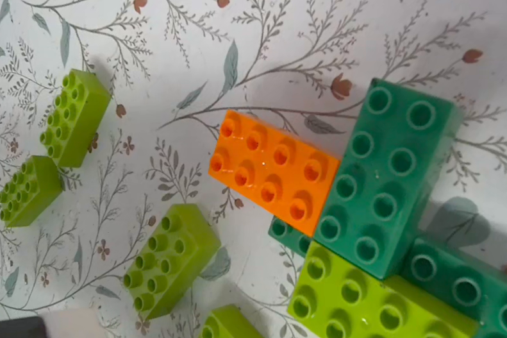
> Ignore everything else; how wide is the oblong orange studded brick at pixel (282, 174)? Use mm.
approximately 31 mm
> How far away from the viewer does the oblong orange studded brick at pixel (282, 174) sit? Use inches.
approximately 7.3 in
